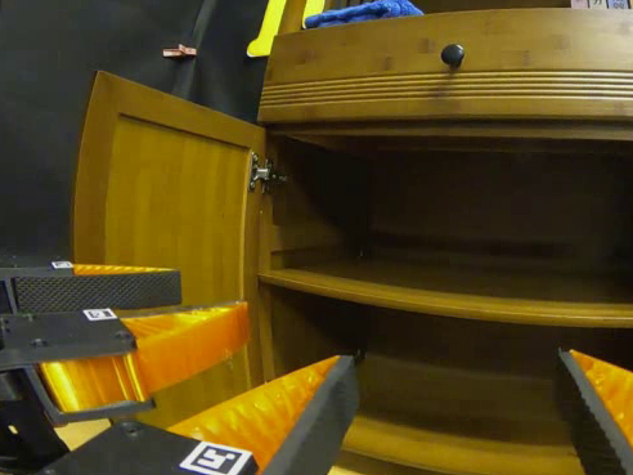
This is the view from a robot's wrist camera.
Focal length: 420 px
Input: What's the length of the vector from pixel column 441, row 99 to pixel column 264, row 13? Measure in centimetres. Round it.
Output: ~96 centimetres.
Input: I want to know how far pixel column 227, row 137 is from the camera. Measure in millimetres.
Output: ~484 millimetres.
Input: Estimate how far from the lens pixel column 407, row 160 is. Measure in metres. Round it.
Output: ~0.85 metres.
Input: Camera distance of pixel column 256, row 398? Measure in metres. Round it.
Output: ~0.13 metres.
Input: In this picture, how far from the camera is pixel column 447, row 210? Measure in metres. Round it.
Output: ~0.81 metres.
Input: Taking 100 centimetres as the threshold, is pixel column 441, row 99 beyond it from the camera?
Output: No.
